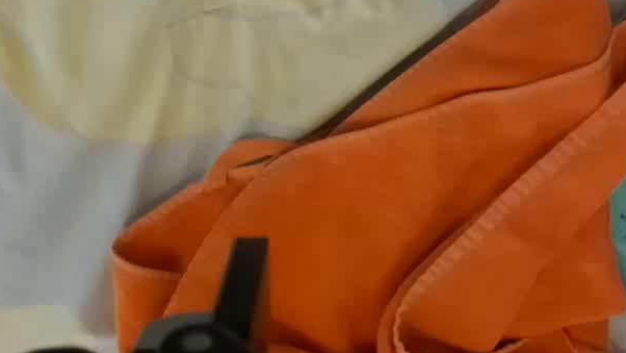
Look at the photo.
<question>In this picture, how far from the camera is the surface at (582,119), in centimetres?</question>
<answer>48.9 centimetres from the camera.</answer>
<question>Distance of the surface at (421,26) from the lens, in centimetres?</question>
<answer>It's 48.8 centimetres away.</answer>
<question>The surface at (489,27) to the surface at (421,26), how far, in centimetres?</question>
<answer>About 4.3 centimetres, straight-line.</answer>
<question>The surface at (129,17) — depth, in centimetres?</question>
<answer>It's 46.6 centimetres away.</answer>
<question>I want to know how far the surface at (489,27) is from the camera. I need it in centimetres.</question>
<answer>47.2 centimetres, roughly.</answer>
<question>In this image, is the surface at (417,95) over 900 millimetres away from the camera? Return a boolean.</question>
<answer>false</answer>
